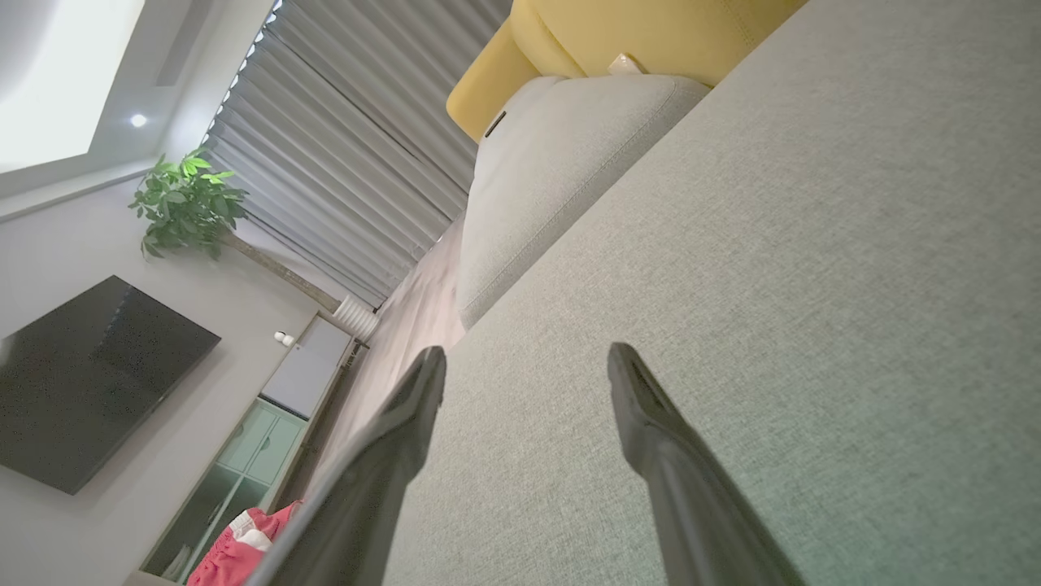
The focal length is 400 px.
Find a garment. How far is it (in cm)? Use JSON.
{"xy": [240, 553], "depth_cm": 38.8}
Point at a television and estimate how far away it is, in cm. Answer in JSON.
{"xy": [89, 382], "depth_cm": 197.8}
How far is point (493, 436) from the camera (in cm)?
28.8
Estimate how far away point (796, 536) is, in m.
0.132
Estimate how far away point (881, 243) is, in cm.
16.1
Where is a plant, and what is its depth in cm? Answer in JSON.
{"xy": [183, 204], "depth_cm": 284.6}
